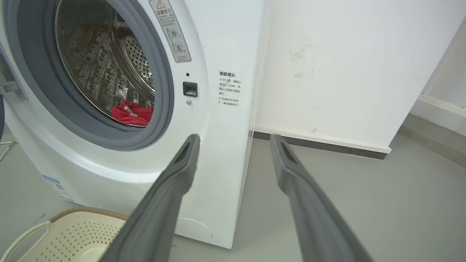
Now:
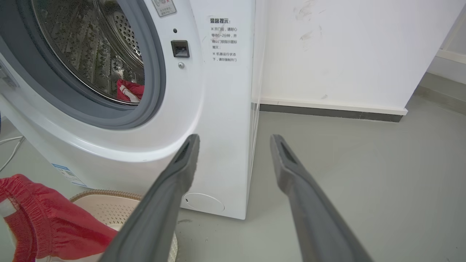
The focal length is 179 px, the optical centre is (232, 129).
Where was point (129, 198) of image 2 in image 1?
[117, 218]
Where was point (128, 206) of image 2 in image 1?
[115, 226]
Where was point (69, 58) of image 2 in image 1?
[78, 74]
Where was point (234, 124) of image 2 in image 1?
[230, 157]
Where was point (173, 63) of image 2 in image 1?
[182, 99]
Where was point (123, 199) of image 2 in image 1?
[111, 219]
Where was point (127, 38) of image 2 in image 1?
[135, 60]
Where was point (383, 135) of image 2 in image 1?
[368, 171]
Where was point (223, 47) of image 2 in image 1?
[228, 94]
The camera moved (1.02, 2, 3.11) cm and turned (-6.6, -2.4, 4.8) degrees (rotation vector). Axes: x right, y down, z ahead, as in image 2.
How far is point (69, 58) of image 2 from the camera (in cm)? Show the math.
Same point in image 1: (78, 74)
Lens distortion: too large to triangulate
Depth ≈ 49.5 cm
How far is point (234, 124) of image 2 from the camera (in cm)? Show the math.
Same point in image 1: (230, 157)
Lens distortion: small
Without the rotation = (230, 157) rotated by (6.6, 2.4, -4.8) degrees = (239, 136)
Parallax in y = 136 - 124 = 12 px
Pixels from centre = 136 - 129 = 7 px
Depth = (focal length · move down - pixels from centre · move ahead) / parallax = (179 · 2 - 7 · 3.11) / 12 = (358 - 21.77) / 12 = 336.23 / 12 = 28.0 cm
